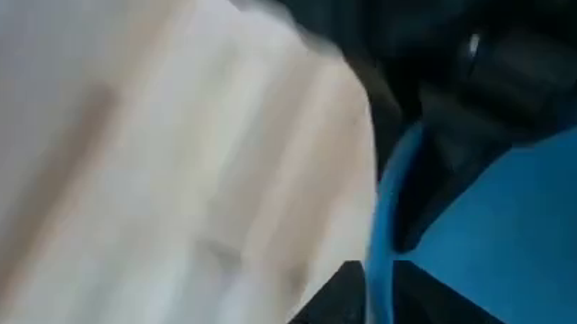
Input: Find the depth of the spot at (553,81). Round it.
Output: 5 in
Input: Find the depth of the spot at (480,212). Round it.
Output: 6 in
Input: Find the depth of the spot at (12,26). Round it.
Output: 15 in
Input: Find the depth of the spot at (202,44). Round it.
Output: 15 in
Input: Find the depth of the spot at (436,204). Round it.
Output: 5 in
Input: Find the depth of the spot at (396,282). Round it.
Output: 4 in
Input: How much distance separates the camera from the spot at (569,74)? Round it.
Output: 4 in
Input: What distance is there between the spot at (436,204) and the spot at (202,44)? Round it.
Output: 11 in
